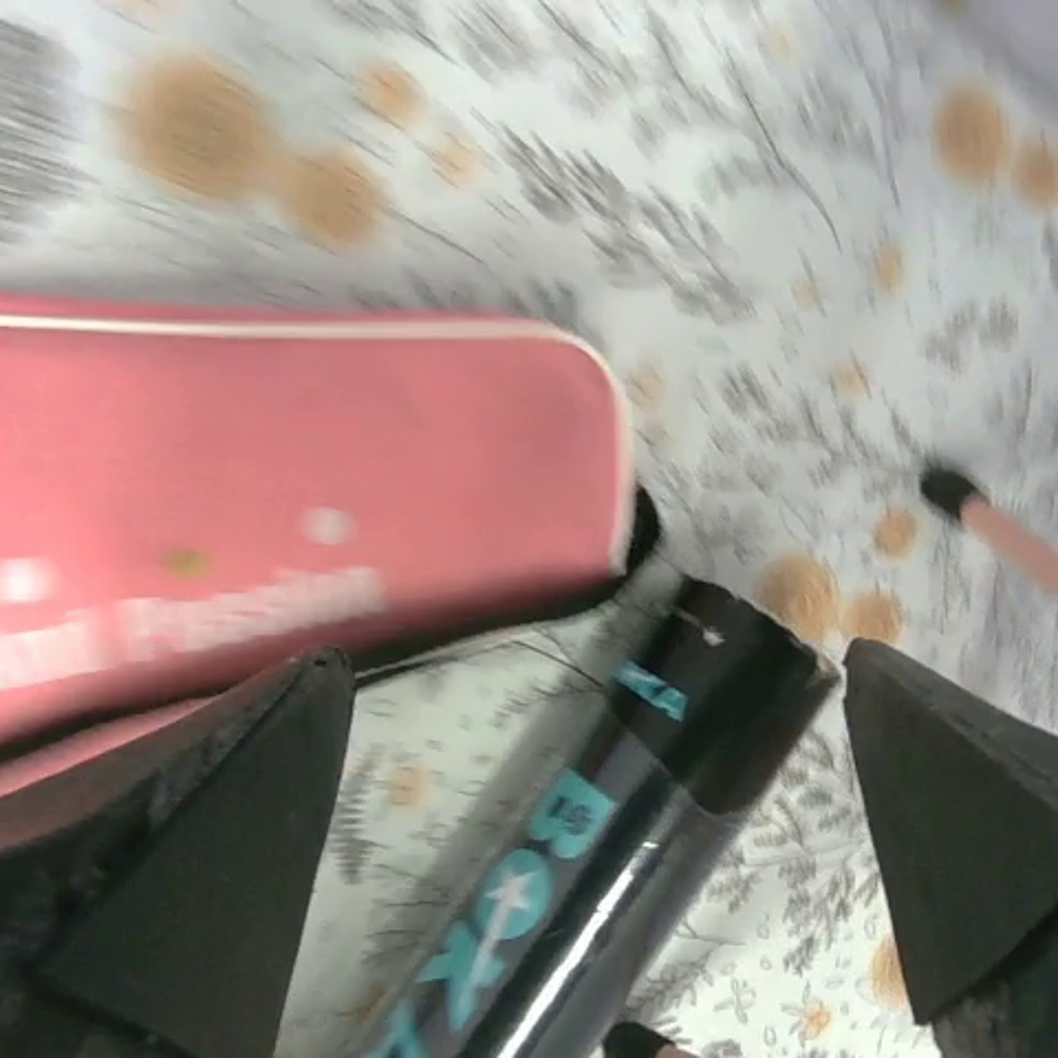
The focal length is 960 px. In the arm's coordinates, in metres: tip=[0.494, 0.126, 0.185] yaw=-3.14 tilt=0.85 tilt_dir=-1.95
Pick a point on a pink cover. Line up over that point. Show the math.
Pink cover: at (29, 505)
Spot straight below the gripper: (406, 553)
Gap right in the picture: about -0.097 m
Gap up in the picture: about 0.017 m
Picture right, in the arm's axes = (cos(yaw), sin(yaw)) = (cos(-3.14), sin(-3.14)) = (-1.000, -0.002)
Picture up, in the arm's axes = (-sin(yaw), cos(yaw)) = (0.002, -1.000)
Move = gap right * picture right + gap up * picture up = -0.097 * (-1.000, -0.002) + 0.017 * (0.002, -1.000) = (0.097, -0.017) m
Target = tip + move = (0.494, 0.126) + (0.097, -0.017) = (0.591, 0.109) m
Length of the move = sqrt(0.097^2 + (-0.017)^2) = 0.098 m
Lined up before moving (within 0.02 m)? 0.098 >= 0.02, so no
